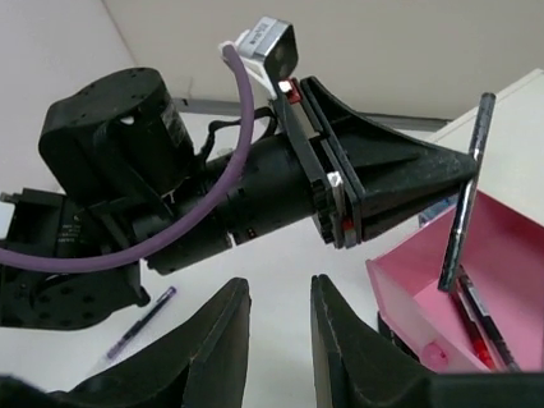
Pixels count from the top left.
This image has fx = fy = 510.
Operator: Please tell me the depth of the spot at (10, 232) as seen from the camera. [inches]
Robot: 11.3in
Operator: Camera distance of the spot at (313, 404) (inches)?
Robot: 18.4in
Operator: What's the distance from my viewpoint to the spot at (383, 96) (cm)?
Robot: 78.8cm
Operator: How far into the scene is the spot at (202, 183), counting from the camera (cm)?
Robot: 29.7cm
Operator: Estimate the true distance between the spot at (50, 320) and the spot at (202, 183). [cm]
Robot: 12.1cm
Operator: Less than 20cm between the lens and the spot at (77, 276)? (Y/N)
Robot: N
